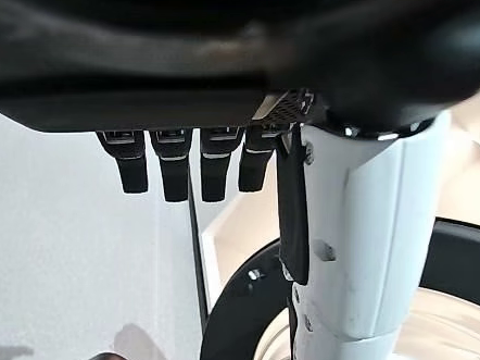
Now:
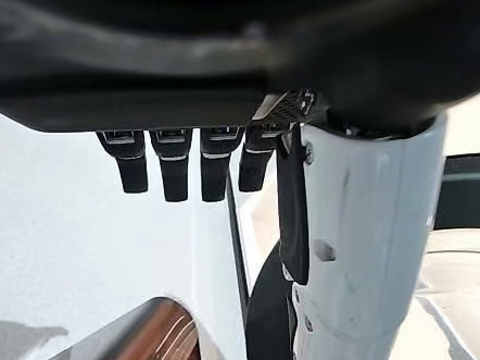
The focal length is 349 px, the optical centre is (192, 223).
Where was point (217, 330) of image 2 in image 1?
[177, 359]
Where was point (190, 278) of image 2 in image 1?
[152, 306]
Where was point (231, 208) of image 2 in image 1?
[194, 233]
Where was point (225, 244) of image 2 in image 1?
[188, 269]
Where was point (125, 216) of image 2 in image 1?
[86, 244]
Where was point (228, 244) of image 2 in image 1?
[191, 269]
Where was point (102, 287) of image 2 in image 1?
[60, 320]
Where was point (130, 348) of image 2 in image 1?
out of view
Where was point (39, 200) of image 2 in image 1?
out of view
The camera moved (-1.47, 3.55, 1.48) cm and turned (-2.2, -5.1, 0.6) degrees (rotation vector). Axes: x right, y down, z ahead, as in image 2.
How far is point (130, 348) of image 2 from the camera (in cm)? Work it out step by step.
In image 1: out of view, so can't triangulate
Estimated depth ≈ 25.7 cm
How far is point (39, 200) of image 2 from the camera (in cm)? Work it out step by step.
In image 1: out of view, so can't triangulate
Estimated depth ≈ 72.5 cm
